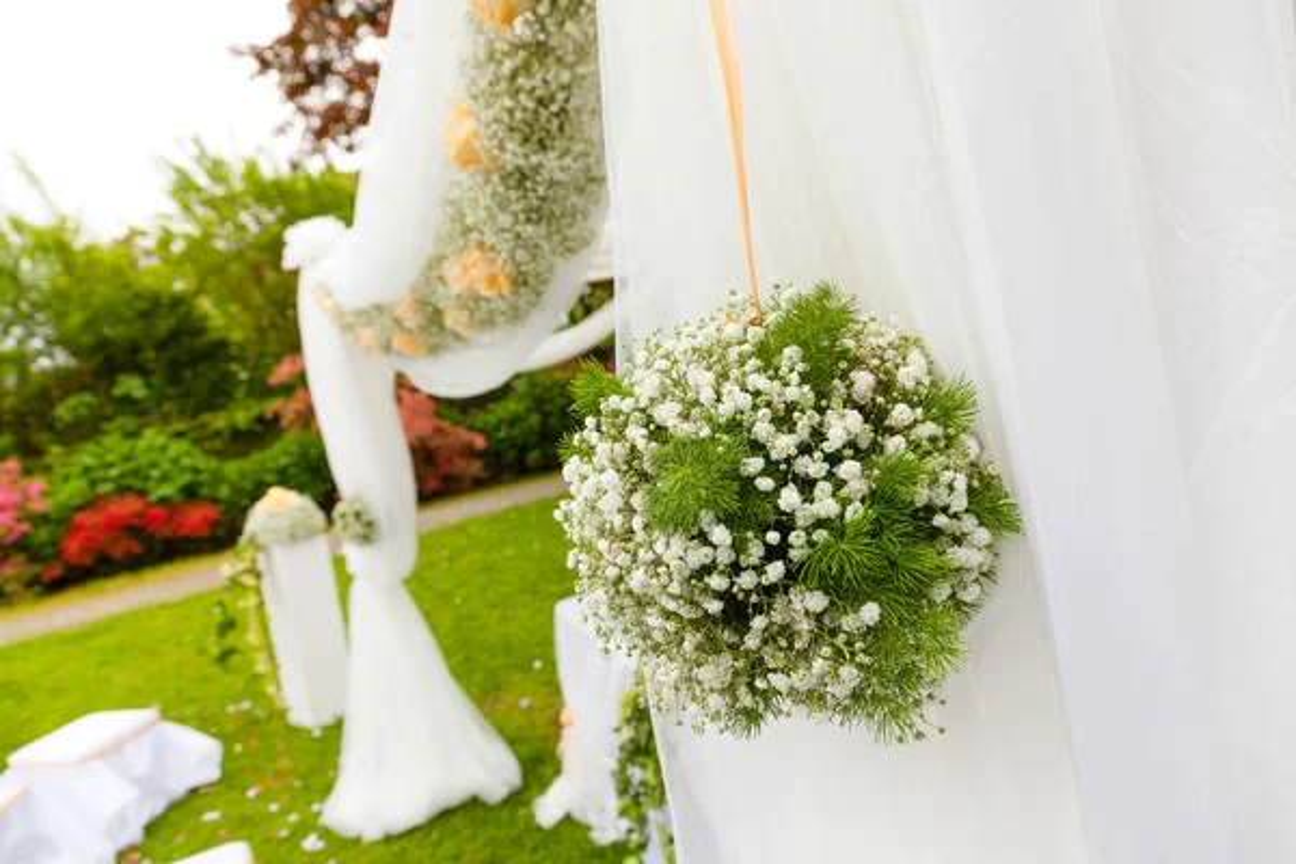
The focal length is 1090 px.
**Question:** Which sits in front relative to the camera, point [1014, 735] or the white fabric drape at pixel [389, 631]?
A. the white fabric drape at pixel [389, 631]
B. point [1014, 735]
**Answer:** B. point [1014, 735]

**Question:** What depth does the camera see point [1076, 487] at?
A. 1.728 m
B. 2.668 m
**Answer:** A. 1.728 m

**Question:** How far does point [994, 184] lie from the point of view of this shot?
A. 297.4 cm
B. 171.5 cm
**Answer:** B. 171.5 cm

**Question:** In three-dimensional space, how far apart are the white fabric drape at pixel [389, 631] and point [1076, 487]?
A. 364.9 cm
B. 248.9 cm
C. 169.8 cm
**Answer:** B. 248.9 cm

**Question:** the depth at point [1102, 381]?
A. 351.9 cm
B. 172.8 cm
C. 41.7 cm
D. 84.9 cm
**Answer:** B. 172.8 cm

